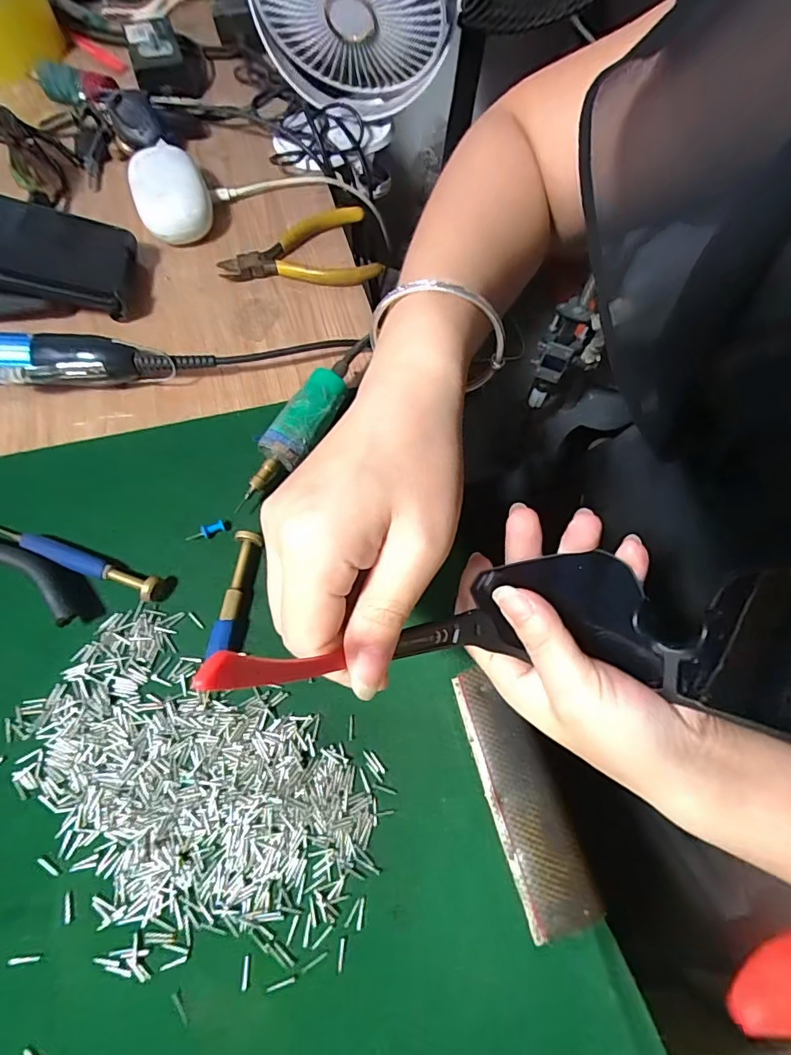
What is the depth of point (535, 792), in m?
0.242
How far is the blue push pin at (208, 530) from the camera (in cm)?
29.4
